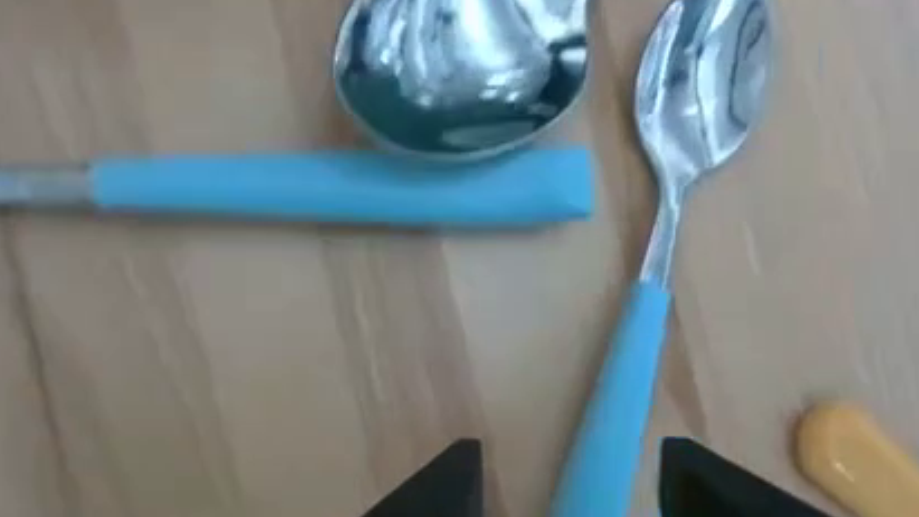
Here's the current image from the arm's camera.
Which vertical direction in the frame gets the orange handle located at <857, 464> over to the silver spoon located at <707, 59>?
Up
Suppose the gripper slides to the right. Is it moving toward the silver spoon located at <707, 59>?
Yes
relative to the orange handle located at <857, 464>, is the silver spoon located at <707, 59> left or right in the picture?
Left
